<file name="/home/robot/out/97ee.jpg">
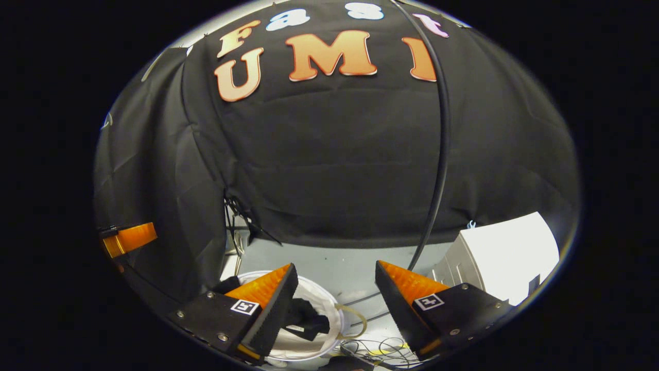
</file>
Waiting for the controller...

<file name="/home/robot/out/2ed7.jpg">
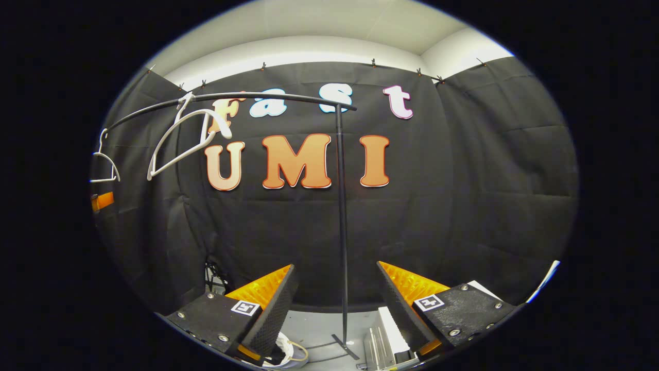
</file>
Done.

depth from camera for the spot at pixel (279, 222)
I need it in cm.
88.5 centimeters
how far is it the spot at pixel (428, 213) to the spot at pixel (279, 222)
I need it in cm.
93.7 centimeters
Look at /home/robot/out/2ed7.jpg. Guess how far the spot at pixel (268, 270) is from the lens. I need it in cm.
88.4 centimeters
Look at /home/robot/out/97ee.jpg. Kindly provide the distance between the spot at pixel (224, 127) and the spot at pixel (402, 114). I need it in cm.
90.8 centimeters
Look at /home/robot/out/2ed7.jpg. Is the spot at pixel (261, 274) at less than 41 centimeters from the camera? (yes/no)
no
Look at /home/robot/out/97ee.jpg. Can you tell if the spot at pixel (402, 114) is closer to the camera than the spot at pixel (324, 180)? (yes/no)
yes
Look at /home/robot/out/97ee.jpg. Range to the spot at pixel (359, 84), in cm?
56.1 centimeters
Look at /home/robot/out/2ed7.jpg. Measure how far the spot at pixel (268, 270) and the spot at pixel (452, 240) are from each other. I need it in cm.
130.0 centimeters
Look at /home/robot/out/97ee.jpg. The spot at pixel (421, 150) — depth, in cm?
67.1 centimeters
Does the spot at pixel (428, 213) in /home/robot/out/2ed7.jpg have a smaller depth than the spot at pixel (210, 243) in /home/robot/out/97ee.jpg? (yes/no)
no
